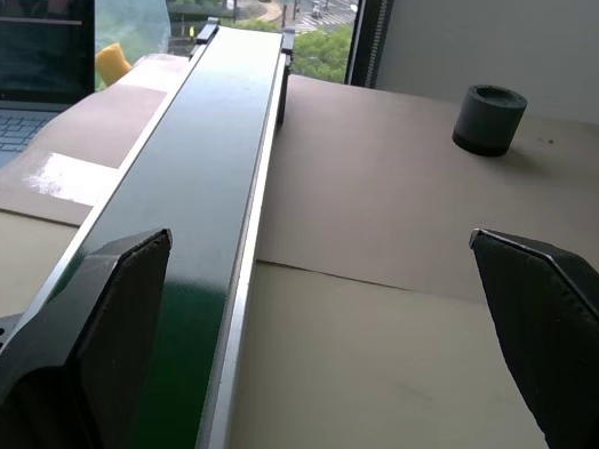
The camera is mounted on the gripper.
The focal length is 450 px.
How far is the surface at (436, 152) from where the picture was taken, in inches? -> 16.2 in.
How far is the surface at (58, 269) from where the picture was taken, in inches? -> 7.6 in.
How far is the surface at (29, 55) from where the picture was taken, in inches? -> 20.4 in.
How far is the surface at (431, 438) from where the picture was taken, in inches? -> 7.8 in.
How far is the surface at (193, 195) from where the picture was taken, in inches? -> 8.9 in.
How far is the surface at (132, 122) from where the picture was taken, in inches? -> 15.7 in.
